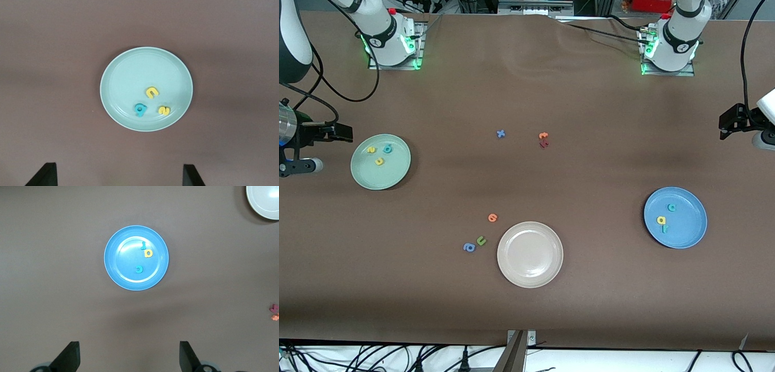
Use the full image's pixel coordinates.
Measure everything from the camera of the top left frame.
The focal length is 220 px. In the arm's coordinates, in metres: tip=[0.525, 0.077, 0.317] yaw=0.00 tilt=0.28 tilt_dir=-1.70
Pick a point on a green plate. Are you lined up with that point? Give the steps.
Green plate: pixel (123, 81)
Where the gripper would land: (134, 61)
Offset right in the picture ≈ -0.024 m
Offset up in the picture ≈ -0.045 m
Picture right, in the arm's axes = (cos(yaw), sin(yaw)) = (cos(0.00), sin(0.00)) = (1.000, 0.000)
Picture up, in the arm's axes = (-sin(yaw), cos(yaw)) = (0.000, 1.000)
Move = offset right · picture right + offset up · picture up = -0.024 · (1.000, 0.000) + (-0.045) · (0.000, 1.000) = (-0.024, -0.045) m
Goal = tip + move = (0.525, 0.077) + (-0.024, -0.045) = (0.501, 0.032) m
Distance to move = √((-0.024)² + (-0.045)²) = 0.051 m
Lined up (within 0.02 m)? 0.051 ≥ 0.02, so no
